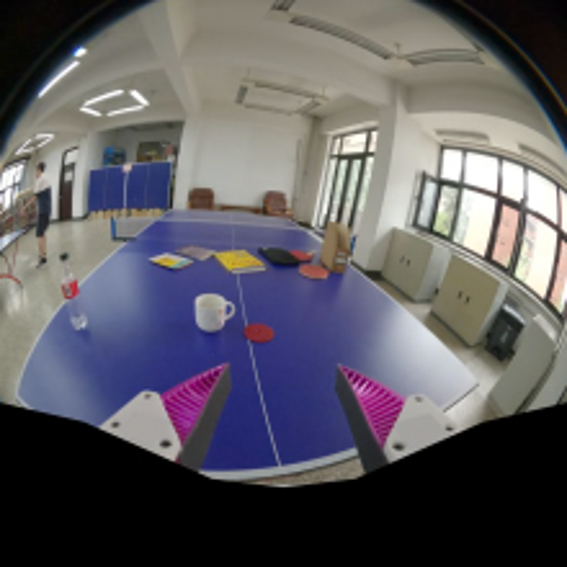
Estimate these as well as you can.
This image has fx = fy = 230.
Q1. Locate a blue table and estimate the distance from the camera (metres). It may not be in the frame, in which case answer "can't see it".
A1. 124,344, 0.48 m

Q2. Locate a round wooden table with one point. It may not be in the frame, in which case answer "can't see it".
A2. can't see it

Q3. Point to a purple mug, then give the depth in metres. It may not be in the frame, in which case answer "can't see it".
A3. can't see it

